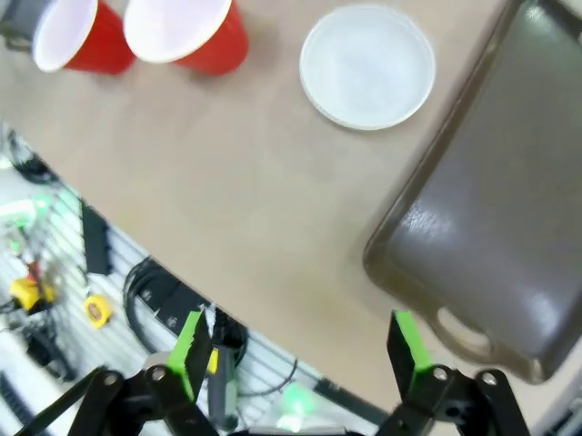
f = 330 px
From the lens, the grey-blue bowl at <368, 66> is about 29.1 centimetres away.
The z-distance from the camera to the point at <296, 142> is 31.4 centimetres.
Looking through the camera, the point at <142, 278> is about 51.1 centimetres away.
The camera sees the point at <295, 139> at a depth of 31.4 centimetres.
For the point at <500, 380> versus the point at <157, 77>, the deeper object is the point at <157, 77>.
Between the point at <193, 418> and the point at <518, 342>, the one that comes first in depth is the point at <193, 418>.
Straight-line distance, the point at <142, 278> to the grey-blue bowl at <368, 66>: 46.4 centimetres.
